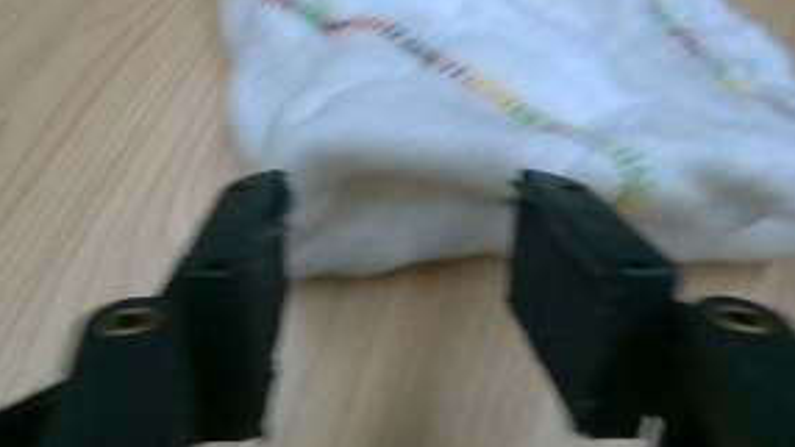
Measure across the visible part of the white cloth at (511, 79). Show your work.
Actual size ≈ 16.4 cm
Edge pixels: (229, 91), (790, 68)
Size in the image = √((790 - 229)² + (91 - 68)²) = 561 px
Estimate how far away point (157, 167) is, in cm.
17.9
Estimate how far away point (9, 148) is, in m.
0.185
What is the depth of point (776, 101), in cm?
16.9
